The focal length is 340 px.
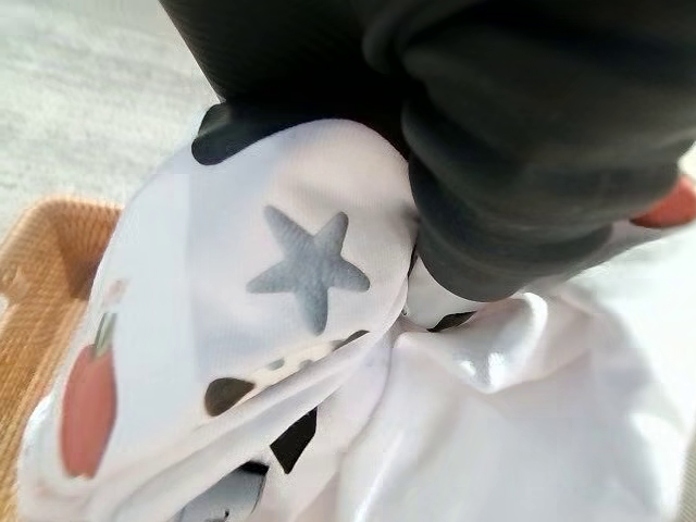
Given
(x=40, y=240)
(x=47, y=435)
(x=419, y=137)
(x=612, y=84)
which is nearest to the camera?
(x=612, y=84)

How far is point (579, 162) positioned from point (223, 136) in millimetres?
68

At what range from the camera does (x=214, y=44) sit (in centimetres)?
6.5

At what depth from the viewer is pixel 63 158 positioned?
553 mm

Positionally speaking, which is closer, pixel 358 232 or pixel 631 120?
pixel 631 120

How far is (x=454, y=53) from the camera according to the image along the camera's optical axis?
5.0 cm

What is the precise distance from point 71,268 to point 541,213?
0.422m

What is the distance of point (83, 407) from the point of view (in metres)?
0.085

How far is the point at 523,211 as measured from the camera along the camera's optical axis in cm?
6.3

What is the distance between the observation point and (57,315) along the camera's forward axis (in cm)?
33.0

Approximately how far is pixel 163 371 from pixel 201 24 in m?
0.070

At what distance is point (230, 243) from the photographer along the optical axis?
0.232ft

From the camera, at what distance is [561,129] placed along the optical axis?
0.165 feet

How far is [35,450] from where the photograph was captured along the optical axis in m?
0.093

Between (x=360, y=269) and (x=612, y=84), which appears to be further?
(x=360, y=269)

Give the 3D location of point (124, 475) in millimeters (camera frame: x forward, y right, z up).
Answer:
(87, -59, -50)

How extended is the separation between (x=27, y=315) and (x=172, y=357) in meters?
0.325

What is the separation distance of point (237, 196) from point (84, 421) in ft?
0.230

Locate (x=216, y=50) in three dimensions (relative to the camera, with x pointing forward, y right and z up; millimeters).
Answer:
(66, -27, 44)

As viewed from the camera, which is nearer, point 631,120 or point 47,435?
point 631,120

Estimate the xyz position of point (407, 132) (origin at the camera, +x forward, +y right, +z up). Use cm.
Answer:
(6.7, 1.0, 2.9)

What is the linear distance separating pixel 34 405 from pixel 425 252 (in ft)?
1.306

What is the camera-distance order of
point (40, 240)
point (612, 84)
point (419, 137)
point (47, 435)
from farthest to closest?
1. point (40, 240)
2. point (47, 435)
3. point (419, 137)
4. point (612, 84)
